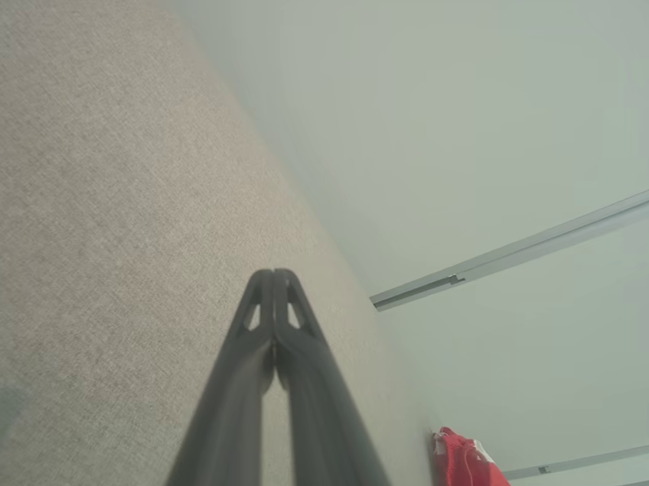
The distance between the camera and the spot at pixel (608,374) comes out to 1093 millimeters.
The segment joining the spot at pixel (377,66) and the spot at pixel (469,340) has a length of 762 millimeters.
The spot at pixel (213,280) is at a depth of 241 millimeters.
